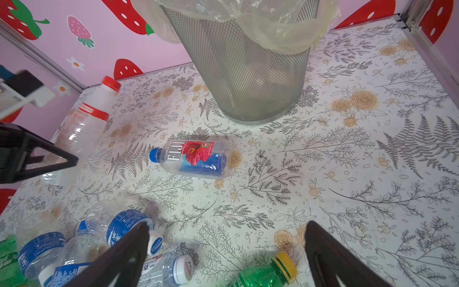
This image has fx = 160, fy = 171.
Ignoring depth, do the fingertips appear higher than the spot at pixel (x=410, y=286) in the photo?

yes

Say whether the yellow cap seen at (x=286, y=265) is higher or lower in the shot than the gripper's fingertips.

lower

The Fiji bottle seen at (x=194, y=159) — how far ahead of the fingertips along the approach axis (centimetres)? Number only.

18.6

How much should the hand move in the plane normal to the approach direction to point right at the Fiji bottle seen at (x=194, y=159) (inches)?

left 2.4; down 2.8

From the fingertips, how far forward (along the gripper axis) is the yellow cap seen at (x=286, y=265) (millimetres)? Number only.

62

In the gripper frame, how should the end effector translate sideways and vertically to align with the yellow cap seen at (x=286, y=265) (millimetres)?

right 80; down 150

